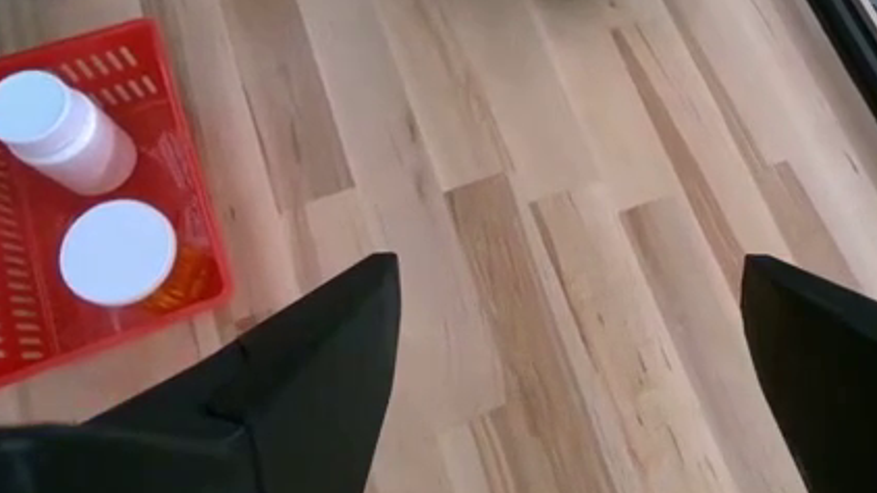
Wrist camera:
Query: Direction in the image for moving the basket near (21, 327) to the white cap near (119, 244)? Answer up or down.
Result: up
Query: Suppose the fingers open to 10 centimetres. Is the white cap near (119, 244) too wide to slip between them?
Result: nope
